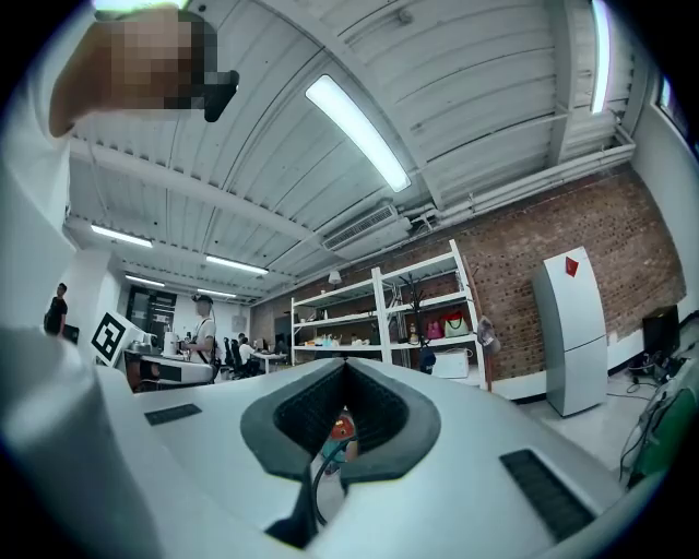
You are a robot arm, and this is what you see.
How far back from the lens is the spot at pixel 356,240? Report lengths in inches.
105
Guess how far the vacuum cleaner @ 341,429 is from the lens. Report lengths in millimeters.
1088
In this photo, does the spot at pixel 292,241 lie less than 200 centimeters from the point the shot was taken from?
Nope
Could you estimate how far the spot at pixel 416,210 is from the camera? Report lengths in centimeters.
219
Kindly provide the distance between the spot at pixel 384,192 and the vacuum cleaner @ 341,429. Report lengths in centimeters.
271
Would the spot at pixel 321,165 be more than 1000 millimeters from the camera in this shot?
Yep
